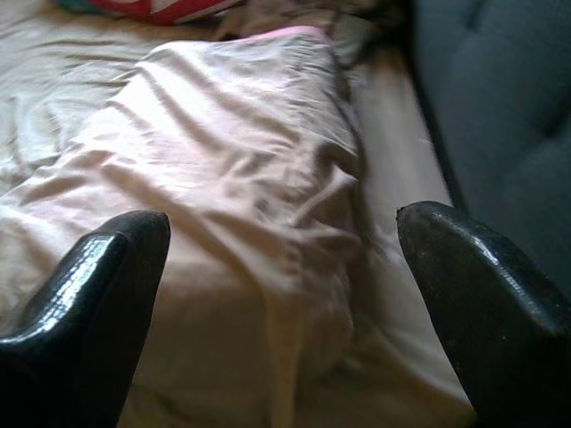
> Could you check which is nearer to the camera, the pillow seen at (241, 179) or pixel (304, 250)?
Closer: pixel (304, 250)
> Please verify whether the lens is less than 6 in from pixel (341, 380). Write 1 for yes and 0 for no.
0
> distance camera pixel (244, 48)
Estimated at 615 mm.
